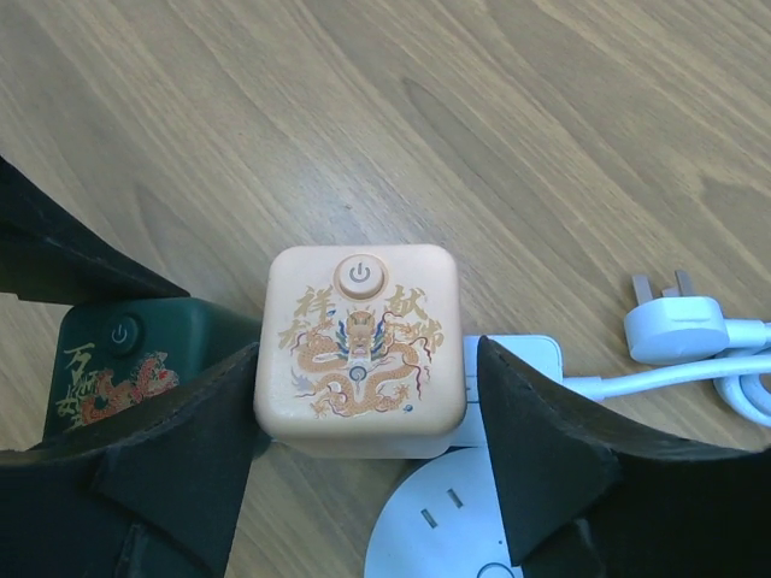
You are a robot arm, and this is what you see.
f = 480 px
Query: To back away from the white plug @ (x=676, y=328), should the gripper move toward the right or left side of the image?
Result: Left.
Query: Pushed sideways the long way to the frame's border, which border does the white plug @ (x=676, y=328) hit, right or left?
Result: Left.
